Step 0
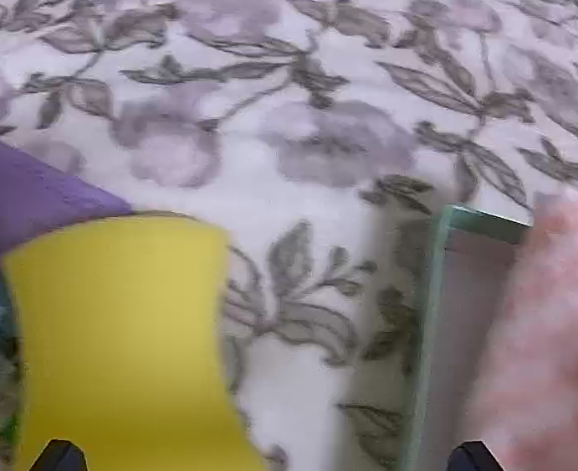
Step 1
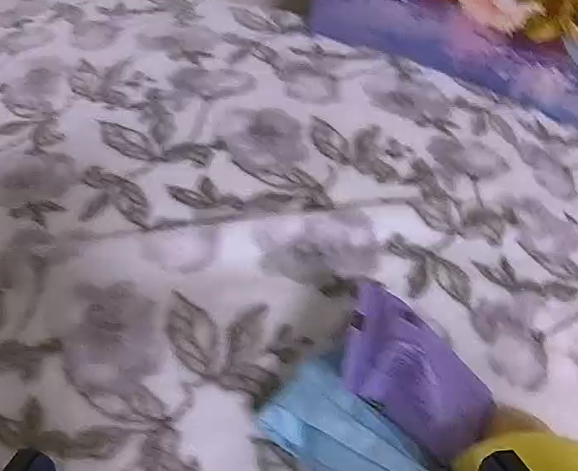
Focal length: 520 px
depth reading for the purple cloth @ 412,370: 8.9 inches
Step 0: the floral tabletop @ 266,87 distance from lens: 10.5 inches
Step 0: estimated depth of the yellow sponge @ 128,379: 5.2 inches
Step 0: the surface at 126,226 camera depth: 6.2 inches
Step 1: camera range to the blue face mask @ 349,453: 8.6 inches
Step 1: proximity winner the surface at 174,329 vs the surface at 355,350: The surface at 355,350
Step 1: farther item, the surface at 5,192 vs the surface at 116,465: The surface at 5,192
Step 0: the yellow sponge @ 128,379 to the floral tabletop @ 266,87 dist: 7.2 inches
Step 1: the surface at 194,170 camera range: 13.6 inches
